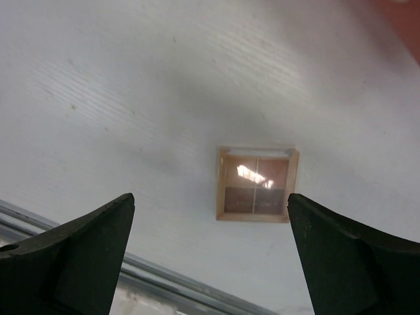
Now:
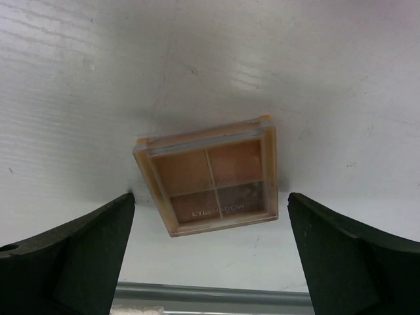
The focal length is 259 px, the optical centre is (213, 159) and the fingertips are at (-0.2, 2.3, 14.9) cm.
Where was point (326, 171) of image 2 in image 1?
[325, 196]
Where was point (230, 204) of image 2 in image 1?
[261, 201]
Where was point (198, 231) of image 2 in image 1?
[236, 218]
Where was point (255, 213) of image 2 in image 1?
[275, 214]
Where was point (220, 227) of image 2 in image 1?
[249, 220]
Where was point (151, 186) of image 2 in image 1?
[220, 174]
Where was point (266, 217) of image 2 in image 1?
[281, 220]
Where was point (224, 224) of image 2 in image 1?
[252, 218]
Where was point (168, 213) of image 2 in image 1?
[221, 199]
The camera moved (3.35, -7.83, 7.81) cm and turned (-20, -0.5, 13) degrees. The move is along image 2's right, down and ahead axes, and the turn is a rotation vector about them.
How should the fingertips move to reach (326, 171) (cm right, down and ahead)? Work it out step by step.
In image 1: (325, 196)
Lens distortion: small
Without the rotation = (325, 196) rotated by (20, 0.5, -13) degrees = (326, 78)
Disparity in y = 78 - 171 = -93 px
Pixels from centre = 78 - 159 = -81 px
Depth = (focal length * move down - pixels from centre * move ahead) / disparity = (259 * (-7.83) - (-81) * 7.81) / (-93) = (-2027.97 - (-632.61)) / (-93) = -1395.36 / (-93) = 15.0 cm
Right of the camera = (x - centre x) * depth / focal length = (326 - 213) * 15.0 / 259 = 6.5 cm
Down from the camera = (y - centre y) * depth / focal length = (171 - 159) * 15.0 / 259 = 0.7 cm
Offset = (right, down, depth) - fingertips = (6.5, 0.7, 15.0) - (-0.2, 2.3, 14.9) = (6.7, -1.6, 0.1) cm
Would the fingertips close on that exact spot? no
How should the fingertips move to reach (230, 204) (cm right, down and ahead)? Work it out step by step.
In image 1: (261, 201)
Lens distortion: small
Without the rotation = (261, 201) rotated by (20, 0.5, -13) degrees = (262, 98)
Disparity in y = 98 - 204 = -106 px
Pixels from centre = 98 - 159 = -61 px
Depth = (focal length * move down - pixels from centre * move ahead) / disparity = (259 * (-7.83) - (-61) * 7.81) / (-106) = (-2027.97 - (-476.41)) / (-106) = -1551.56 / (-106) = 14.6 cm
Right of the camera = (x - centre x) * depth / focal length = (230 - 213) * 14.6 / 259 = 1.0 cm
Down from the camera = (y - centre y) * depth / focal length = (204 - 159) * 14.6 / 259 = 2.5 cm
Offset = (right, down, depth) - fingertips = (1.0, 2.5, 14.6) - (-0.2, 2.3, 14.9) = (1.2, 0.2, -0.3) cm
Would the fingertips close on that exact spot? yes
